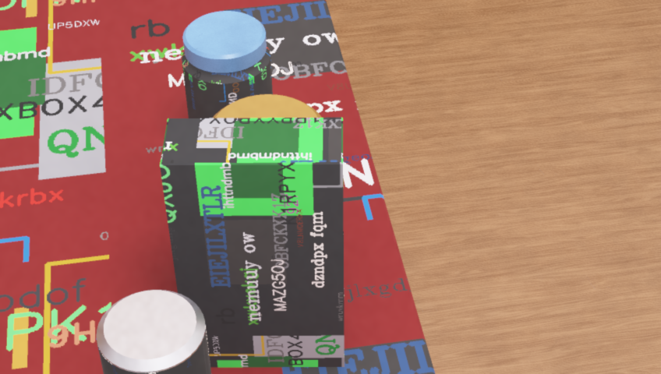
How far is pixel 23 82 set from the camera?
0.962 m

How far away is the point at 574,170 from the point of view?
2.199 metres

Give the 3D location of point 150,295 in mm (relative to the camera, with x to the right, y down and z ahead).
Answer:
(-90, 54, 607)

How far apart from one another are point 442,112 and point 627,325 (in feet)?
1.965

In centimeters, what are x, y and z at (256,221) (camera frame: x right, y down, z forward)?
(-4.0, 1.9, 66.1)

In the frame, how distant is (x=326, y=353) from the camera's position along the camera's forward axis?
734 millimetres

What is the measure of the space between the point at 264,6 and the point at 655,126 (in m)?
1.416

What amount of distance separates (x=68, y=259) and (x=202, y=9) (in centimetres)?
30.5

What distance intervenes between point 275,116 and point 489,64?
173.9 centimetres

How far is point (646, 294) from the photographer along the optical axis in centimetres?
196.9

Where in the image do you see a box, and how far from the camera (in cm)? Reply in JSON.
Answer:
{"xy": [259, 235], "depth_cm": 66.8}

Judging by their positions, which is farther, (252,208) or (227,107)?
(227,107)

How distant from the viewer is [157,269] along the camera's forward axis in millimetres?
808

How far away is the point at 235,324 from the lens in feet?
2.353

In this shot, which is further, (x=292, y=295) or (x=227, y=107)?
(x=227, y=107)

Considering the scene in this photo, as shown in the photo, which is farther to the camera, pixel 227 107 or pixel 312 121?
pixel 227 107

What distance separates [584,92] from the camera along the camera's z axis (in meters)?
2.369

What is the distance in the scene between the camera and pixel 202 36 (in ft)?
2.654
